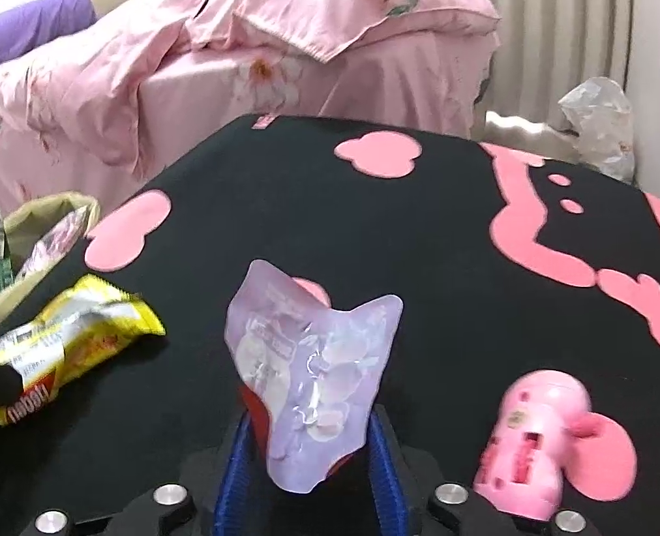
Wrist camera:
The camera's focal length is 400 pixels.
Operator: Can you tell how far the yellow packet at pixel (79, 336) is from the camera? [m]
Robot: Roughly 0.163 m.
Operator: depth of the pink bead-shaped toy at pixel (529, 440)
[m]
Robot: About 0.116 m.
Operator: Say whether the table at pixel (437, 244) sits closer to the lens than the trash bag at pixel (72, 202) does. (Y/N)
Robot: Y
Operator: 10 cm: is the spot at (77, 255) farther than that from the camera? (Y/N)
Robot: Y
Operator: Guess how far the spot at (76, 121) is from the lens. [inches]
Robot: I'd say 20.4 in.
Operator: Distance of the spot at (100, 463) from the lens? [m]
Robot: It's about 0.137 m away.
